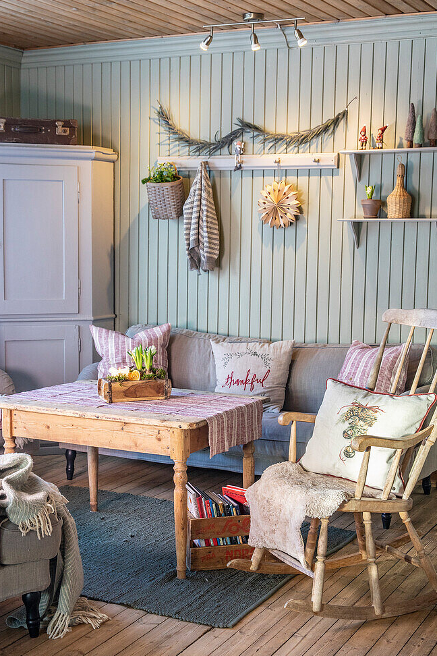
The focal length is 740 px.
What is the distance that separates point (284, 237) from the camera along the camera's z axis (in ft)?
16.0

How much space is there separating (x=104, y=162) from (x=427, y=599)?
3.69m

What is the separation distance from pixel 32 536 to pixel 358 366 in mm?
2163

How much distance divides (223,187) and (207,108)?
562 mm

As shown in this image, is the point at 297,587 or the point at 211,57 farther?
the point at 211,57

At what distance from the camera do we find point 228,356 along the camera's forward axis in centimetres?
470

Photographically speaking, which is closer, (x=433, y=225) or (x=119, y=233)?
(x=433, y=225)

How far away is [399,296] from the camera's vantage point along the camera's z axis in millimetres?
4607

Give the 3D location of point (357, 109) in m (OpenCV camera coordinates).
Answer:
(0.87, -1.37, 4.61)

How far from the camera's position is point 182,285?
208 inches

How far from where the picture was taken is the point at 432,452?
4.00 m

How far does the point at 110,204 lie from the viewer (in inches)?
214

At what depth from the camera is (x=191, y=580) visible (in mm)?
3153

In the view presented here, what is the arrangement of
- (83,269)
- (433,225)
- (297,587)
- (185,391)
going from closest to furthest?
(297,587) → (185,391) → (433,225) → (83,269)

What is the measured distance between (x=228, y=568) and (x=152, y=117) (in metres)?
3.30

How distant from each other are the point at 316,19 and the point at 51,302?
2.57m

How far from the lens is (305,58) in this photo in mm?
4721

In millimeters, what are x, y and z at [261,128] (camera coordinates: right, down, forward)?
(288, -1321, 4889)

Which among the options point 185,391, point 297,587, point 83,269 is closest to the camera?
point 297,587

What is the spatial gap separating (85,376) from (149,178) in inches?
56.8

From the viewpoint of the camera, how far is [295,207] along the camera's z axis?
4.80m

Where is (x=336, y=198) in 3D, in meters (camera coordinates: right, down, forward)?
(0.76, -0.83, 4.72)

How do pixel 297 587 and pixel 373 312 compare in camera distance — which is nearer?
pixel 297 587
